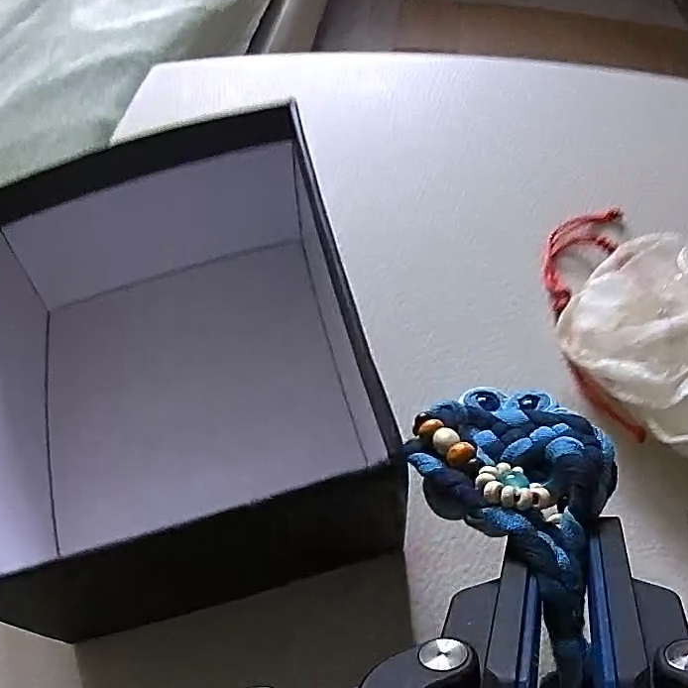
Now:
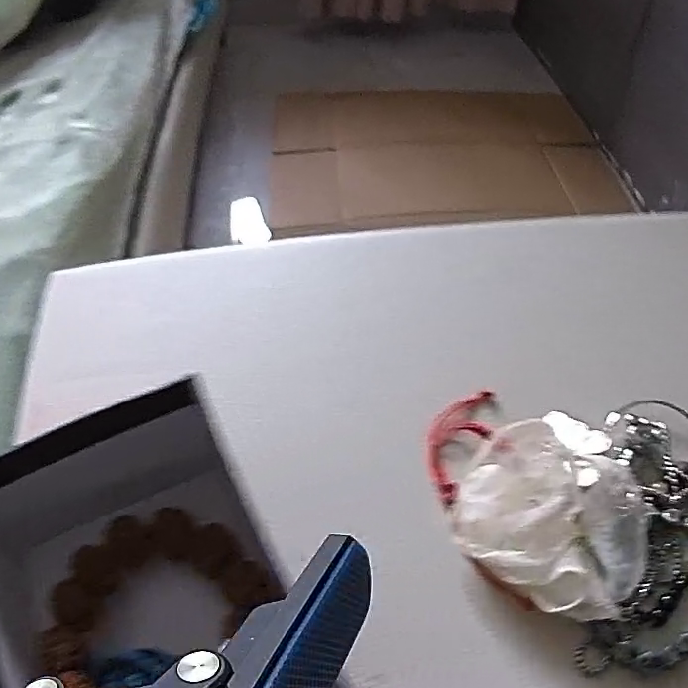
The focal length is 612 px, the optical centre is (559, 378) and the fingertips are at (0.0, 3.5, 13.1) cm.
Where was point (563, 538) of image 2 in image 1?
out of view
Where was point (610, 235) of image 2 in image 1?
out of view
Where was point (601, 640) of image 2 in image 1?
out of view
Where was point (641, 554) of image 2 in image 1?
out of view
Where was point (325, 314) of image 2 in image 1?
[443, 122]
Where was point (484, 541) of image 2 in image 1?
[596, 350]
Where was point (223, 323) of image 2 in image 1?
[329, 118]
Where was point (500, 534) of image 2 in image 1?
[616, 345]
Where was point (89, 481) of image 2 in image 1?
[155, 237]
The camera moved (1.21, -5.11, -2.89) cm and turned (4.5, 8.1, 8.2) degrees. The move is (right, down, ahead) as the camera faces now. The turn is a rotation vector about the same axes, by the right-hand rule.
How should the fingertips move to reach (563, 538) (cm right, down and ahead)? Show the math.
Match in image 1: out of view, so can't triangulate
Estimated depth ≈ 20.7 cm
Right of the camera = (x − centre x) × depth ÷ focal length = (563 − 559) × 20.7 ÷ 612 = 0.1 cm
Down from the camera = (y − centre y) × depth ÷ focal length = (538 − 378) × 20.7 ÷ 612 = 5.4 cm
Offset = (right, down, depth) − fingertips = (0.1, 5.4, 20.7) − (0.0, 3.5, 13.1) = (0.1, 1.9, 7.6) cm
Between the fingers? no
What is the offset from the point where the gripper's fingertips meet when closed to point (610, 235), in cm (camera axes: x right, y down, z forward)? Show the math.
Match in image 1: out of view, so can't triangulate
Estimated depth ≈ 35.1 cm
Right of the camera ≈ 3.0 cm
Down from the camera ≈ -8.4 cm
Offset = (right, down, depth) − fingertips = (3.0, -8.4, 35.1) − (0.0, 3.5, 13.1) = (3.0, -11.9, 22.0) cm
Between the fingers? no
